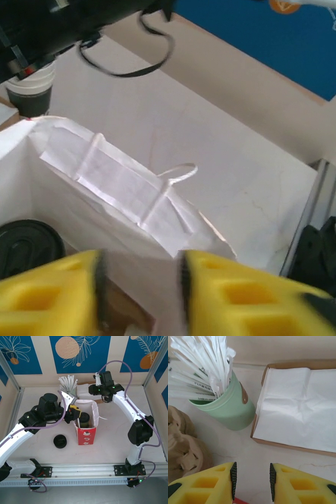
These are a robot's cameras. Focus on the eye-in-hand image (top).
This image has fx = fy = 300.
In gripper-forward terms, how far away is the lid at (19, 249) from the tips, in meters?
0.162 meters
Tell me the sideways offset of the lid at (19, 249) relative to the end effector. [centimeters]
Left 12.4 centimeters
